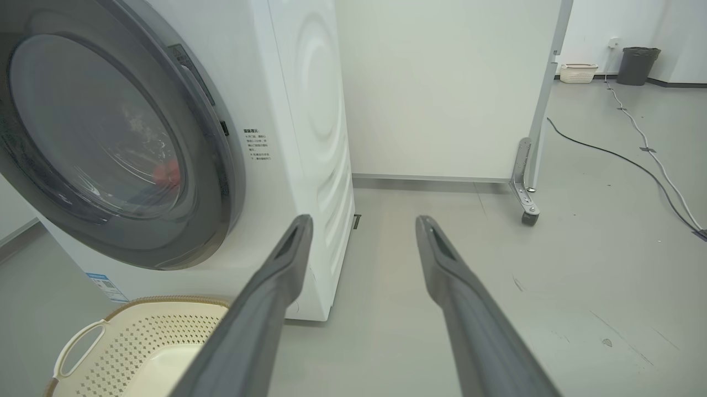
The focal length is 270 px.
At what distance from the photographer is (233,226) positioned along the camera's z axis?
0.45 metres

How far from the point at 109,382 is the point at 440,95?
3.377 feet

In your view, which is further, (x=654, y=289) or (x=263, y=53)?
(x=654, y=289)

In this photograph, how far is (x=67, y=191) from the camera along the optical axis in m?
0.46

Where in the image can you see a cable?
(607, 152)

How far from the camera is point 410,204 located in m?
0.96

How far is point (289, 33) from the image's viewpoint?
0.35 meters

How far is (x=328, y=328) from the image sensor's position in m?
0.59

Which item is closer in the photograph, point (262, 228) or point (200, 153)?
point (200, 153)

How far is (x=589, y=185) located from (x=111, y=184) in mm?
1417

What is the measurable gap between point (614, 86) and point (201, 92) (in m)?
2.98

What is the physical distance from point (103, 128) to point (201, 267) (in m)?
0.30

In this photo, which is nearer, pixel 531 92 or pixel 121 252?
pixel 121 252

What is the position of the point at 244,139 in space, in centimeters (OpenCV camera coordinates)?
(-14.4, -7.8, 35.7)

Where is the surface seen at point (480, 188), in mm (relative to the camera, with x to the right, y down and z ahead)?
(486, -40, 1026)

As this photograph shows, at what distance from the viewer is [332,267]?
24.46 inches

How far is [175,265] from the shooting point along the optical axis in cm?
46.6

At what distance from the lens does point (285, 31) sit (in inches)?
13.54
